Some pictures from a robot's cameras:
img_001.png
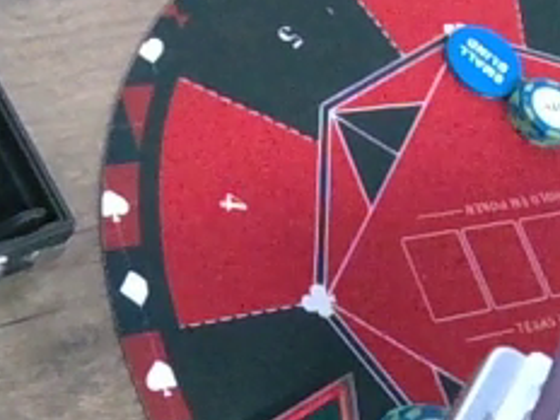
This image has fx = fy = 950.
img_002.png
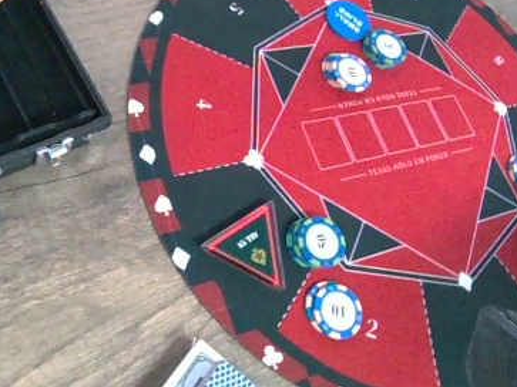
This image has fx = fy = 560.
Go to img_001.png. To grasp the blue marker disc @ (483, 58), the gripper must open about 1.9 in.
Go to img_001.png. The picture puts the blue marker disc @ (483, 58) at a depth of 21.3 in.
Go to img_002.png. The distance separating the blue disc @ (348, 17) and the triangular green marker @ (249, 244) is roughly 10.5 in.
